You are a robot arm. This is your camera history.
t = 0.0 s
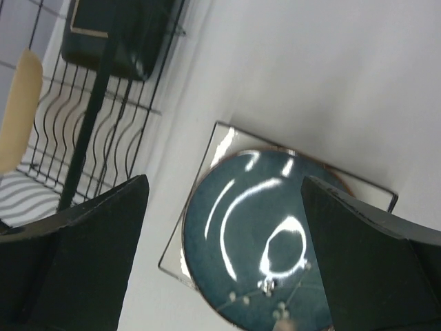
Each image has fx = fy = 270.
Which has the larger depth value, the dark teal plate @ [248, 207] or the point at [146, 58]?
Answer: The point at [146, 58]
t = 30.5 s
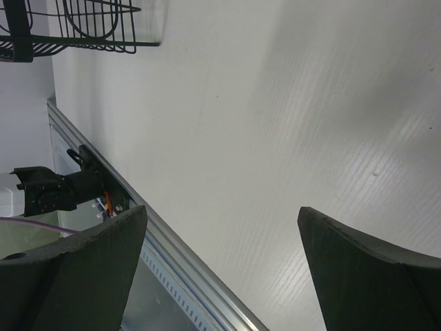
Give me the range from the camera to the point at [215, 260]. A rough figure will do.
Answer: Approximately 36 cm
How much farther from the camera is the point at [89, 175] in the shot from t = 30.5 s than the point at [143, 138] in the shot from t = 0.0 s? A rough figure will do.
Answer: 7 cm
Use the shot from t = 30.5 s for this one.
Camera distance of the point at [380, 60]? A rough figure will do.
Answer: Approximately 17 cm
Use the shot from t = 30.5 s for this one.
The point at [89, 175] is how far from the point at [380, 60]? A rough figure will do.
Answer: Approximately 51 cm
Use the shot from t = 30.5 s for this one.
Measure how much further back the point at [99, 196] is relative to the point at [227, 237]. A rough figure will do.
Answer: Approximately 20 cm
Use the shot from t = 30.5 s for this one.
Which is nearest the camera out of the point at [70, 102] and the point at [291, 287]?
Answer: The point at [291, 287]
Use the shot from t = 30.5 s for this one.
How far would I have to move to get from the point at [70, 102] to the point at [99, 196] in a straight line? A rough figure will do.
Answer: Approximately 22 cm
